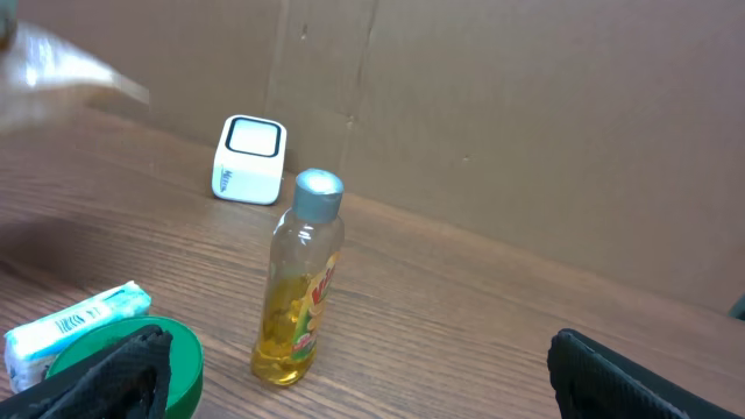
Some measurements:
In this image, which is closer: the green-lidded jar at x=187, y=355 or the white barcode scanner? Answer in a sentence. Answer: The green-lidded jar is the nearer one.
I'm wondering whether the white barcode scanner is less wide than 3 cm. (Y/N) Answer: N
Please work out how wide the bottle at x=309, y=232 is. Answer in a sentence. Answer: My estimate is 4.0 cm.
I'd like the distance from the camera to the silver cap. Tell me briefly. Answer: Around 23.4 cm.
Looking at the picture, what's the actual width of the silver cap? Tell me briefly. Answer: Around 2.8 cm across.
